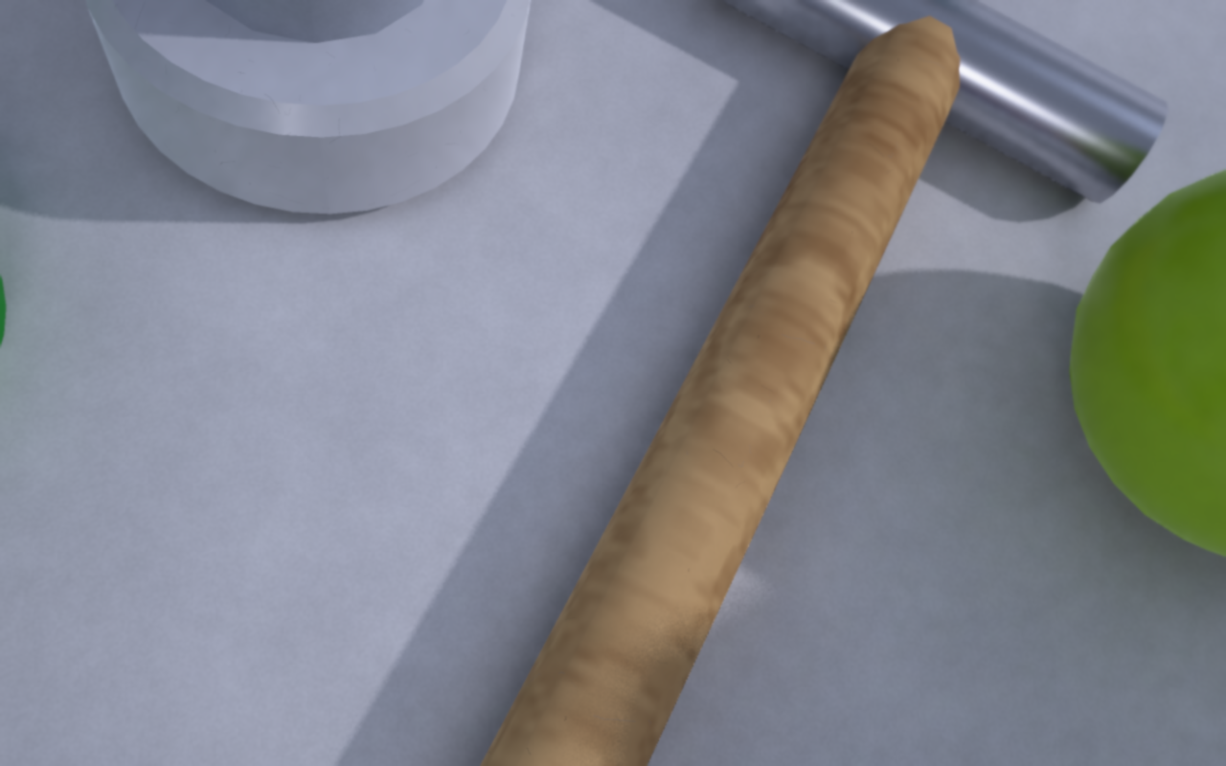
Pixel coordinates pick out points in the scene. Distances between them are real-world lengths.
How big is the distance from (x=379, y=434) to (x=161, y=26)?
0.084 m

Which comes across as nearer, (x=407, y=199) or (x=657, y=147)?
(x=407, y=199)

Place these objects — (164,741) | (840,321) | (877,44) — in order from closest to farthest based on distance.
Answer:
1. (164,741)
2. (840,321)
3. (877,44)

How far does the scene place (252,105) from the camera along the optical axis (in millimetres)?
191

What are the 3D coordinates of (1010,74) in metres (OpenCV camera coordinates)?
(0.089, -0.069, 0.240)

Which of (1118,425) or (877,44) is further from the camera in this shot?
(877,44)

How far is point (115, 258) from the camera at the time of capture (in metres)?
0.211

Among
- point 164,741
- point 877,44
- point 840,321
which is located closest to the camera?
point 164,741

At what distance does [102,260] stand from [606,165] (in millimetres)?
106

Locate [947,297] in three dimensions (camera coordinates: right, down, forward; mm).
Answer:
(76, -20, 244)

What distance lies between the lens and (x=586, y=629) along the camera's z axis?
0.583 feet

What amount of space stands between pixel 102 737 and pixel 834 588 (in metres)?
0.135

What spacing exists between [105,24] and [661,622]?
5.73 inches

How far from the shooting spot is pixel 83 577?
0.188 metres

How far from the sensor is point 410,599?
0.646 ft

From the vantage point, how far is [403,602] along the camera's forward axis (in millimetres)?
196

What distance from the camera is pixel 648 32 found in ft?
0.841

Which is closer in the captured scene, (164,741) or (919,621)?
(164,741)

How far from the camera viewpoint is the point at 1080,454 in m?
0.234

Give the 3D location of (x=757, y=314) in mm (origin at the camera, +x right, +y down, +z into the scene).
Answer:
(28, -13, 205)

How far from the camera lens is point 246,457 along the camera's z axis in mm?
201

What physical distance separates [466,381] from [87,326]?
0.073 metres

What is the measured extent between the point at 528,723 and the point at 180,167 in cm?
13.1
